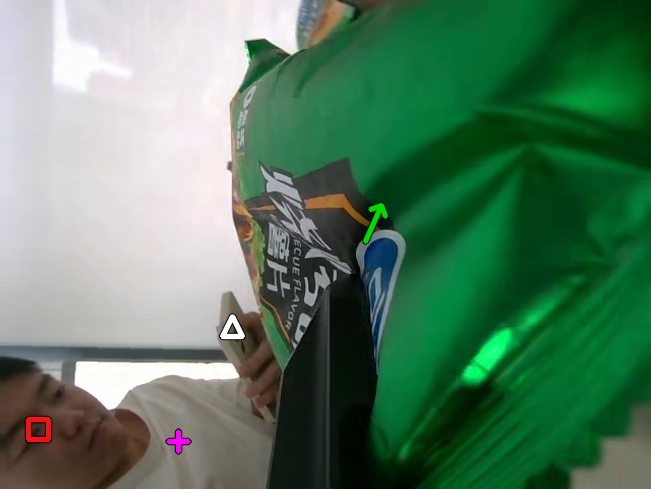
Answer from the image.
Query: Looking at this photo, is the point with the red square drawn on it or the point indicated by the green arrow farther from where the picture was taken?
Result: the point with the red square drawn on it
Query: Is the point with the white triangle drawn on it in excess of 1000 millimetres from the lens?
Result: nope
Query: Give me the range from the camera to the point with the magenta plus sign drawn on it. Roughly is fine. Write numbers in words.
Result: six hundred eight millimetres
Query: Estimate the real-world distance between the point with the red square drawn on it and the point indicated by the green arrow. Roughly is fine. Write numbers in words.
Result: five hundred ninety-three millimetres
